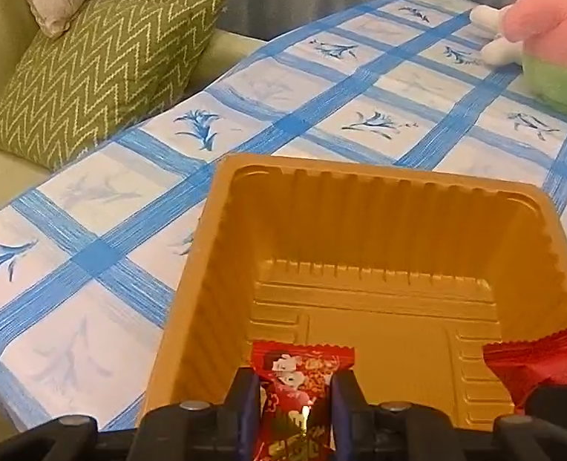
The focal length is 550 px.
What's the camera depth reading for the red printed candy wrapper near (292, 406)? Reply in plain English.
Estimated at 5.7 in.

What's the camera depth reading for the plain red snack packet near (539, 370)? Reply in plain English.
Maybe 7.3 in.

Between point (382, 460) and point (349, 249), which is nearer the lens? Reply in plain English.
Point (382, 460) sits closer.

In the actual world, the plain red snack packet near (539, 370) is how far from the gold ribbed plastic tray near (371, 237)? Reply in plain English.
7.0 in

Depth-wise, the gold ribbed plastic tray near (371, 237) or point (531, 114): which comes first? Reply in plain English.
The gold ribbed plastic tray near (371, 237) is nearer the lens.

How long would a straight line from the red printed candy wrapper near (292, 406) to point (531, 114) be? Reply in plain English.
Approximately 19.9 in.

